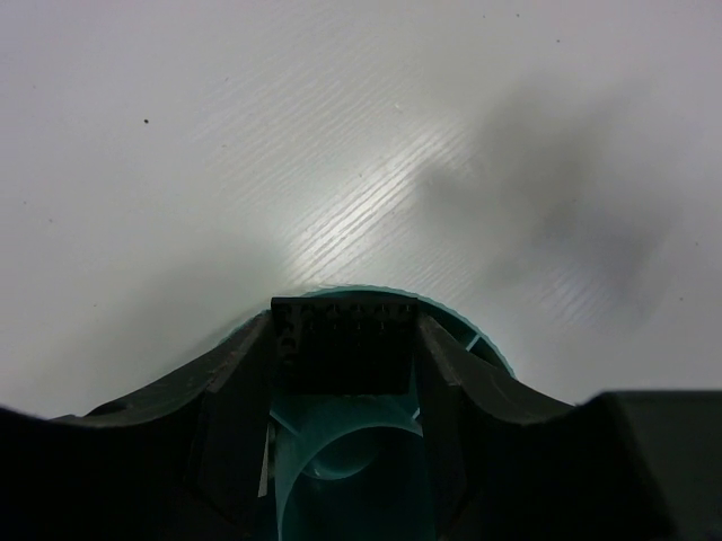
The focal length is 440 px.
lens-to-spot at pixel (x=68, y=34) distance (m) ... 0.229
depth at the spot at pixel (x=460, y=296) (m) ... 0.273
measured distance the spot at pixel (x=68, y=34) to the spot at pixel (x=18, y=260) (m) ... 0.121
the spot at pixel (x=18, y=260) or the spot at pixel (x=563, y=375) nearer camera ... spot at pixel (x=18, y=260)
distance from the spot at pixel (x=1, y=382) to the spot at pixel (x=651, y=26) (m) ... 0.454
estimated depth of the spot at pixel (x=1, y=382) (m) ... 0.220
distance the spot at pixel (x=563, y=375) to the spot at pixel (x=630, y=302) (m) ... 0.070
